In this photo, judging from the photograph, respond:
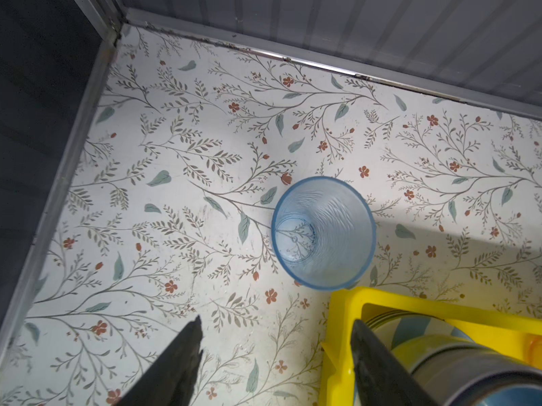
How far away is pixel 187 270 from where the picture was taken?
296 millimetres

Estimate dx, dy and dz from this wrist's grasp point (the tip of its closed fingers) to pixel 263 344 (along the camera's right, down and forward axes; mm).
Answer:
(-9, 116, 193)

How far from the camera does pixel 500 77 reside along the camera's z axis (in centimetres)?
37.1

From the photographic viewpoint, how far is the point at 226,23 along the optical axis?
37.6 cm

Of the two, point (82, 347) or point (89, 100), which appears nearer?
point (82, 347)

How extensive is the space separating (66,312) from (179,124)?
0.260m

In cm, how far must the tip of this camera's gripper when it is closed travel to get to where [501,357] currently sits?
19.4

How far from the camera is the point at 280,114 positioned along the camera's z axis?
34.4 centimetres

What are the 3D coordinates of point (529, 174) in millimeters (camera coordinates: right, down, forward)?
(411, -43, 357)

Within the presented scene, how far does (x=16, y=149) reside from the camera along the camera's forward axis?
28.8 centimetres

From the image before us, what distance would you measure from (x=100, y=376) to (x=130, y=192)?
0.676 feet

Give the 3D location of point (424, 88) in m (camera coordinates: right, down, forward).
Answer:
(0.259, -0.181, 0.382)

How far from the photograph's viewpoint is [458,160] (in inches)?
13.87

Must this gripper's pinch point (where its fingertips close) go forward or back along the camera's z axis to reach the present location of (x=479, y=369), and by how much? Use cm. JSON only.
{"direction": "forward", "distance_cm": 6.2}

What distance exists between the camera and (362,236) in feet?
0.623

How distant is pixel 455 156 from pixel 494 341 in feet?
0.810

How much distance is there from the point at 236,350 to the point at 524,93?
60.6 centimetres

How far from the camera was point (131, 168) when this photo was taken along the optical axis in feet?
1.027

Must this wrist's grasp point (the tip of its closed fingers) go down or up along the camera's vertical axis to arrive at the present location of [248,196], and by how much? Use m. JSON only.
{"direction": "up", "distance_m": 0.060}

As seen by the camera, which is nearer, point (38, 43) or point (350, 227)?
point (350, 227)

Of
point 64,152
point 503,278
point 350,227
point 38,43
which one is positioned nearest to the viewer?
point 350,227

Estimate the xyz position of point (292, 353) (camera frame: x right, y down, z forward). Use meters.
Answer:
(0.028, 0.177, 0.287)

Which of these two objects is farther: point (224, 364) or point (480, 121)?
point (480, 121)

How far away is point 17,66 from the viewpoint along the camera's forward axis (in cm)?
27.6

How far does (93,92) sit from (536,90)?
0.735 m

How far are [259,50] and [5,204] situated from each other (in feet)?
1.311

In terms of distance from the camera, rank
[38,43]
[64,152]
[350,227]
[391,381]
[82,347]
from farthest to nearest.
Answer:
[64,152] > [38,43] > [82,347] > [350,227] > [391,381]
